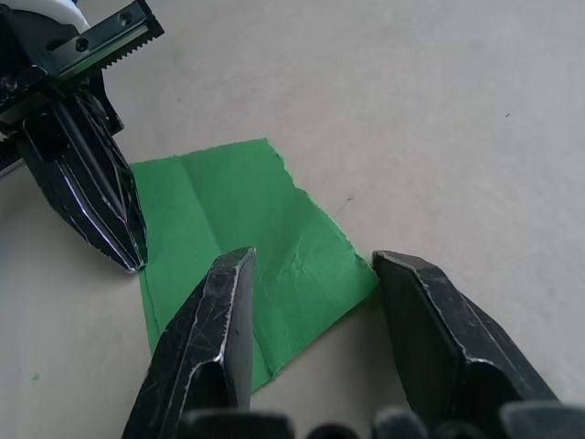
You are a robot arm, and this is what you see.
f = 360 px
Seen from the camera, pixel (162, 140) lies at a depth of 0.193 meters.
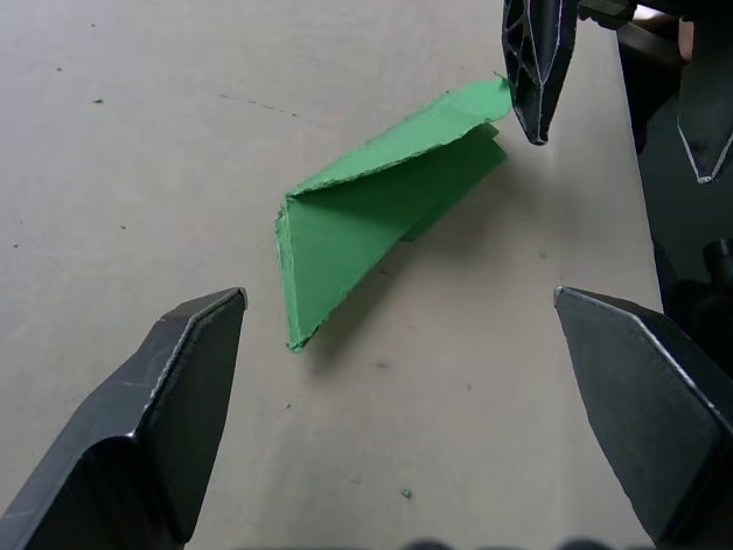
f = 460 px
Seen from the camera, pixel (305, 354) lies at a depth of 0.141 meters.
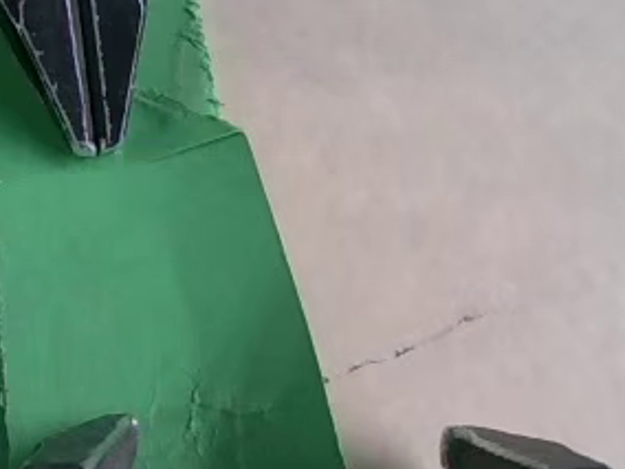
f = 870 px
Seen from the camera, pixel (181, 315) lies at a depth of 0.114 meters.
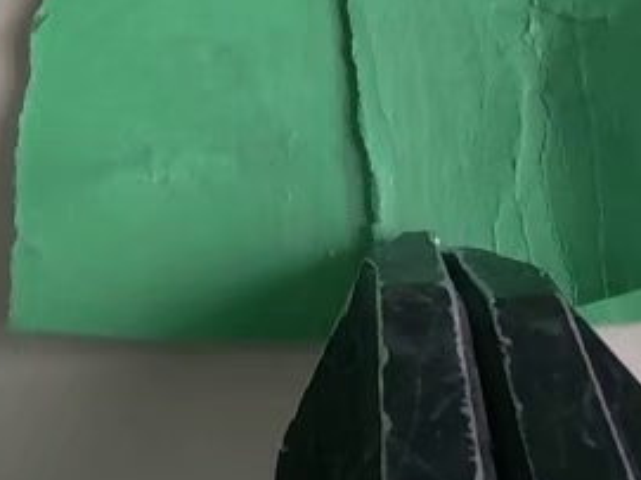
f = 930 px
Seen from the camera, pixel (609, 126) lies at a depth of 0.109 meters.
